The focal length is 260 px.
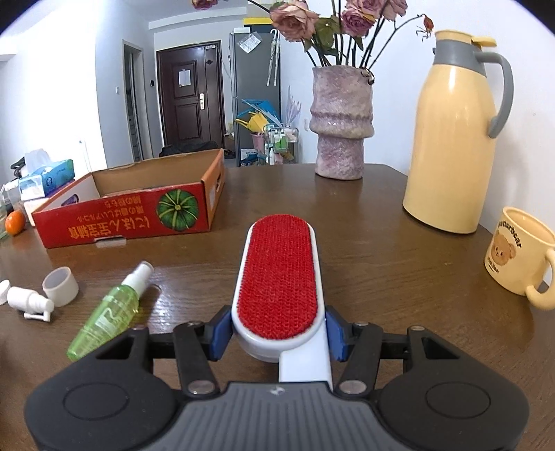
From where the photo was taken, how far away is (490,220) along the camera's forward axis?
378 mm

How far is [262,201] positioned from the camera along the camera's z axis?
0.422m

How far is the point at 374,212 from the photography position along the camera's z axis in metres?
0.382

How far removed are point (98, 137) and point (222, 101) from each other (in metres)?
2.518

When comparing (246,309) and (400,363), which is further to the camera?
(400,363)

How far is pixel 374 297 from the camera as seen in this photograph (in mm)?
229

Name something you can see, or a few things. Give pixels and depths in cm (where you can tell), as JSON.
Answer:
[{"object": "open red cardboard box", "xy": [125, 217], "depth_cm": 30.7}, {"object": "cream thermos", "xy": [454, 139], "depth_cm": 26.4}, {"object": "white nasal spray bottle", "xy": [30, 302]}, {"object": "green spray bottle", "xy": [109, 312], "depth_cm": 17.5}, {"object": "bear mug", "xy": [520, 252]}, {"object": "clear tape roll", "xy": [61, 286]}]

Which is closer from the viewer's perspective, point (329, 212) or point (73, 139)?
point (329, 212)

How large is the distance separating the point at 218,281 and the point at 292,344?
0.157 metres

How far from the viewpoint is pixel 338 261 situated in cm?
27.8

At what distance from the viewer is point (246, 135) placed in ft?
9.044

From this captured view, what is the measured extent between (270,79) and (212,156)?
8.627 ft

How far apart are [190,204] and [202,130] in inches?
178.37

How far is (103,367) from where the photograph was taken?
2.14 inches

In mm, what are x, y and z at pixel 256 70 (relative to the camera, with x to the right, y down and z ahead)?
(-245, -2020, 2374)

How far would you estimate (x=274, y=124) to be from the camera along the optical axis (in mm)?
2140

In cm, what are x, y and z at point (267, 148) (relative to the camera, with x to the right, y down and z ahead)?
(-9.2, -87.3, 209.2)

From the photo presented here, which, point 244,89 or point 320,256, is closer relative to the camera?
point 320,256
